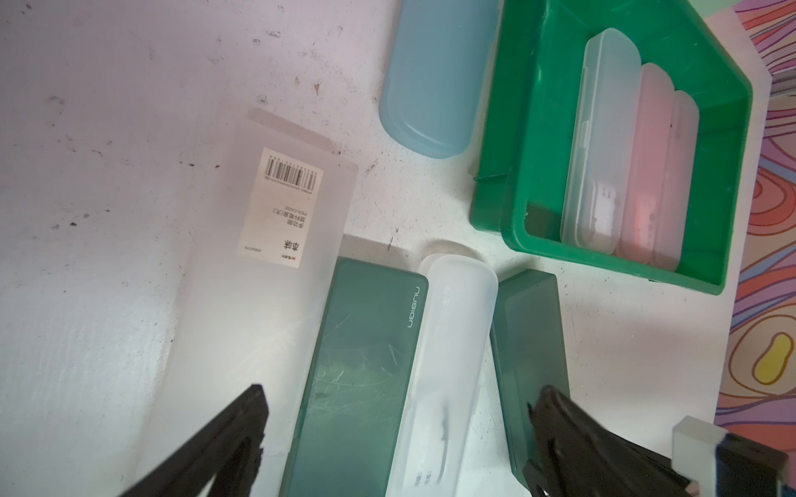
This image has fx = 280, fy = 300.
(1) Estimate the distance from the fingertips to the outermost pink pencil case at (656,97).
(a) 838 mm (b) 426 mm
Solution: (b)
